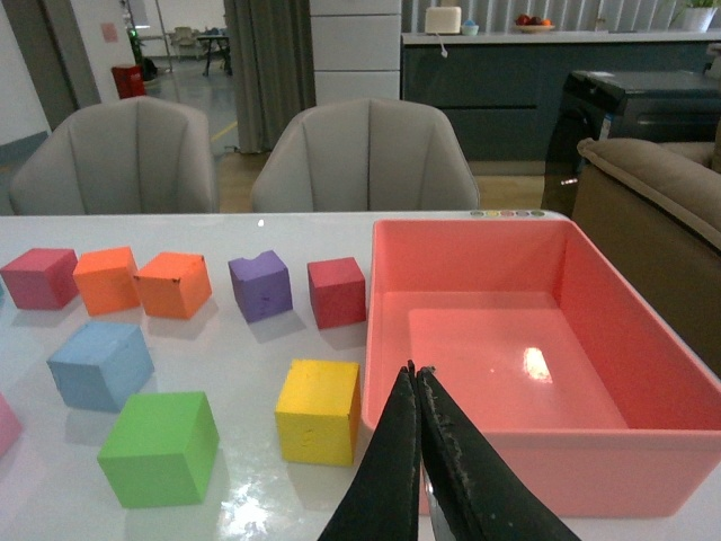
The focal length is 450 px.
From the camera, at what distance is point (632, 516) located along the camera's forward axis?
333mm

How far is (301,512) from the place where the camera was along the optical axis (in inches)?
13.67

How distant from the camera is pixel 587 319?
0.492 metres

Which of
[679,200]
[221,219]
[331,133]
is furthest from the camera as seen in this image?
[679,200]

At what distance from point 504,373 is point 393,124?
69.9 centimetres

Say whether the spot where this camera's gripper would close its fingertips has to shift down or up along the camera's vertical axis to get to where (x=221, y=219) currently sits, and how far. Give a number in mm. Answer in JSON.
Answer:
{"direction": "up", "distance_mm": 128}

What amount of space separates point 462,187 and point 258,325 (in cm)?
58.1

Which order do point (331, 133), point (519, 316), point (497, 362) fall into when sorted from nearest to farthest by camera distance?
point (497, 362) → point (519, 316) → point (331, 133)

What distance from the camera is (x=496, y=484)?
0.214 feet

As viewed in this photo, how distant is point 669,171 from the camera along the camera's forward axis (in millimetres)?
1232

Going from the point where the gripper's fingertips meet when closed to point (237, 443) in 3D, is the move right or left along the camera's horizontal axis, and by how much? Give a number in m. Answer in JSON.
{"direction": "left", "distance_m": 0.120}

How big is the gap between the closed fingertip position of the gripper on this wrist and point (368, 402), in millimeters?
209

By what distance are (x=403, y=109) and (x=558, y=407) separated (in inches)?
30.08

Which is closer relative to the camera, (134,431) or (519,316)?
(134,431)

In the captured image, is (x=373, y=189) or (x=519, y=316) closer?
(x=519, y=316)

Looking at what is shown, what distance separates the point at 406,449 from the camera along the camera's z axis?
0.073 meters

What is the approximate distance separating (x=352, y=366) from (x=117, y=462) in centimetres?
19.0

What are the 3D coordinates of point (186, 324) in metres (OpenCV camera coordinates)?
(-0.218, 0.060, 0.558)

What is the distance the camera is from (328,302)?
0.523 metres

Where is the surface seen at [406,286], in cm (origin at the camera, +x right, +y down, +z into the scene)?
(6.1, 1.5, 60.6)

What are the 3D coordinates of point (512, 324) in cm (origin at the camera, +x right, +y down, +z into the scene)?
(18.2, 5.8, 54.1)

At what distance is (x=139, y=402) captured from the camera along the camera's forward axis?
1.177 feet

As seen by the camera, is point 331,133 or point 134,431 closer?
point 134,431

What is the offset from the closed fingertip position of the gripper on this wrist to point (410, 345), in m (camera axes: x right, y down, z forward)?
(0.049, 0.057, 0.413)

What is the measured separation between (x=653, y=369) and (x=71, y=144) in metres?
1.167

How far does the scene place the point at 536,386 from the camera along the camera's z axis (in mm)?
454

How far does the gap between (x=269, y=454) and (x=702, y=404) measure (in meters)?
0.337
